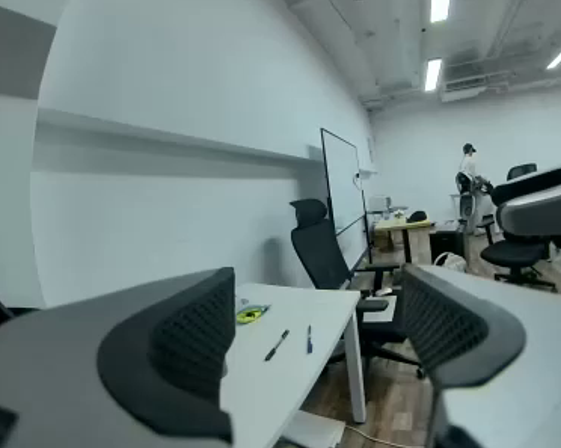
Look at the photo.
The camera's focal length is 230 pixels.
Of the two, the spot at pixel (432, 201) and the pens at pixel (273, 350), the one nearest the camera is the pens at pixel (273, 350).
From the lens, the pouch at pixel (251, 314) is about 0.86 m away.
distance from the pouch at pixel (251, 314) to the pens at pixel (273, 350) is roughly 0.22 m
